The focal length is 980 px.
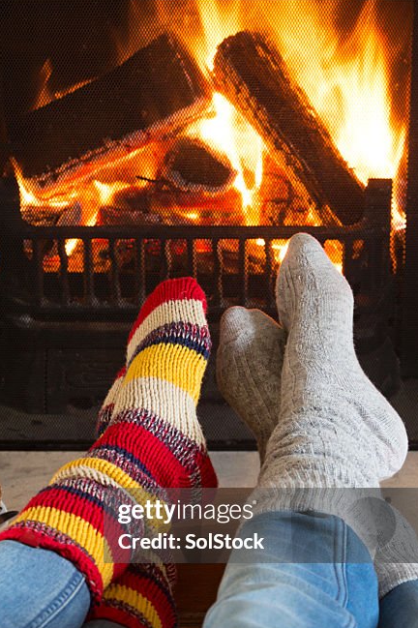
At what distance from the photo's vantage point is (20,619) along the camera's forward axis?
0.70 meters

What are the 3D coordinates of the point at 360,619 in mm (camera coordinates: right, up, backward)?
(112, -225, -715)

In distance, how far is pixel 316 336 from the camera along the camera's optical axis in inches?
46.3

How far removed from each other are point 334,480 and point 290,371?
0.85 feet

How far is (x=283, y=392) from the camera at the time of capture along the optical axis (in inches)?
42.8

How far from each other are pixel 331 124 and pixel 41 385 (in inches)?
23.7

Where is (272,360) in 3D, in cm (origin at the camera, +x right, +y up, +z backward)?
(8, -6, -124)

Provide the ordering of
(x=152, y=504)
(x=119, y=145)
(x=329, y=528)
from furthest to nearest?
(x=119, y=145) → (x=152, y=504) → (x=329, y=528)

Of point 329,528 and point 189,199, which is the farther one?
point 189,199

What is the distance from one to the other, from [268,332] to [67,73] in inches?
18.8

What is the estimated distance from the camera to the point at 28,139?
144cm

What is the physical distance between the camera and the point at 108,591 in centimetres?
85

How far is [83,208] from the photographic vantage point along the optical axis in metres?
1.50

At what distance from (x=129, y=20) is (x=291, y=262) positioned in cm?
42

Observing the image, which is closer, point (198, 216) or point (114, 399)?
point (114, 399)

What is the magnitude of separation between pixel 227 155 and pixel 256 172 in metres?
0.05

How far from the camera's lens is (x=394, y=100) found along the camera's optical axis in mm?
1441

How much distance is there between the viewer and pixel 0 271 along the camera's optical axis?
1.49m

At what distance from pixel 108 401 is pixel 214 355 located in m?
0.34

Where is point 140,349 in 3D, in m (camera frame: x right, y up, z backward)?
(-0.09, -0.05, -1.23)

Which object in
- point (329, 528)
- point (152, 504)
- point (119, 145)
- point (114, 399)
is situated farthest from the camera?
point (119, 145)

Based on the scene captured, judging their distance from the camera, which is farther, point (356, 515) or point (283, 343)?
point (283, 343)

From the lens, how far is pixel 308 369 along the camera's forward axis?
1.10 meters
